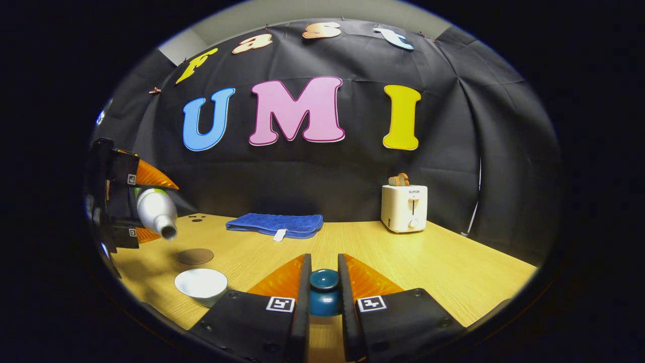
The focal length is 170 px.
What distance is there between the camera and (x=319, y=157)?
0.599m

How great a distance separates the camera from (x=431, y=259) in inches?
10.31

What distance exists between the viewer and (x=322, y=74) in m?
0.505

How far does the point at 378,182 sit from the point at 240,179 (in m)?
0.578

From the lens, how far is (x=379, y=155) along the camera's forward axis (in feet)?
1.933

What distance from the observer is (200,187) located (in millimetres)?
632

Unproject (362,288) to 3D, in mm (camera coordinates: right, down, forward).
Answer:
(25, 73, 80)

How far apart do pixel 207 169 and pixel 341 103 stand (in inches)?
26.20

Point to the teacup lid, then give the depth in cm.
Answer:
(324, 291), 9.3 cm

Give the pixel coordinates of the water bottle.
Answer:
[155, 214]

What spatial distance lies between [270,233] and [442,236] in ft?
1.851

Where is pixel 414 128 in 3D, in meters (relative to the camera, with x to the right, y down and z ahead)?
(0.367, -0.258, 0.536)

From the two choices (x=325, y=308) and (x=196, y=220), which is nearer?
(x=325, y=308)

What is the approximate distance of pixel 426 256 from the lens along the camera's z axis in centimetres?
28.5

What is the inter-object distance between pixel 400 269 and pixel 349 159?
18.17 inches

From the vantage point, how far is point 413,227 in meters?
0.435

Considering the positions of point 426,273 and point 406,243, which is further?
point 406,243

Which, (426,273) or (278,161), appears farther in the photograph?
(278,161)

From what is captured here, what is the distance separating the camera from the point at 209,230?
0.483 metres
